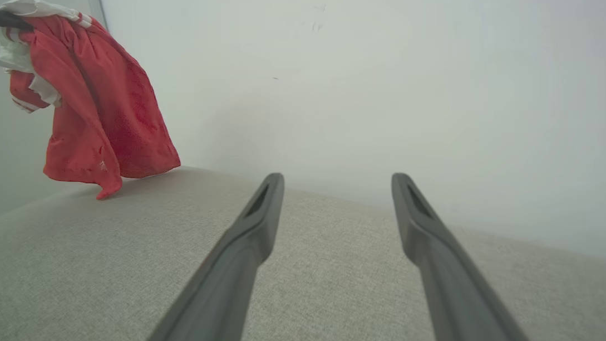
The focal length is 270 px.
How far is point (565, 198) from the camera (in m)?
0.399
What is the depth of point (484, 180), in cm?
44.6
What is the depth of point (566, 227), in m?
0.410
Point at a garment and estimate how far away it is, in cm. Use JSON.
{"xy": [83, 75], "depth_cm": 35.8}
